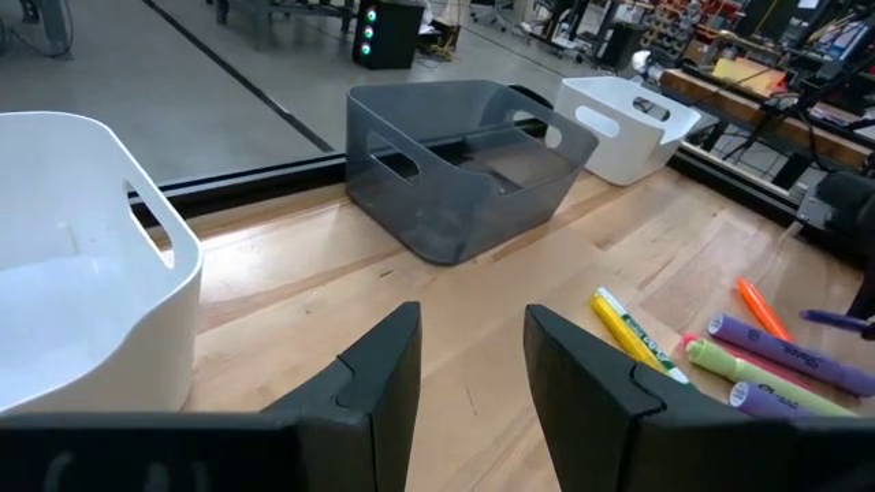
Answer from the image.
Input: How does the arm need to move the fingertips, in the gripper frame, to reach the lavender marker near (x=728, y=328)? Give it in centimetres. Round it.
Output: Right 21 cm, then down 12 cm, then forward 20 cm.
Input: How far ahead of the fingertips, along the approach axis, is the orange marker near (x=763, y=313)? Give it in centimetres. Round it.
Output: Roughly 24 cm.
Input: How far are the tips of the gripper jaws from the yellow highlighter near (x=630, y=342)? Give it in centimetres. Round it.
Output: Roughly 23 cm.
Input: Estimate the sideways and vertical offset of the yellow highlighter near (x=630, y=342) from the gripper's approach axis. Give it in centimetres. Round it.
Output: Right 12 cm, then down 11 cm.
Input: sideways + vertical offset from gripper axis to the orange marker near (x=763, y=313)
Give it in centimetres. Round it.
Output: Right 27 cm, then down 13 cm.
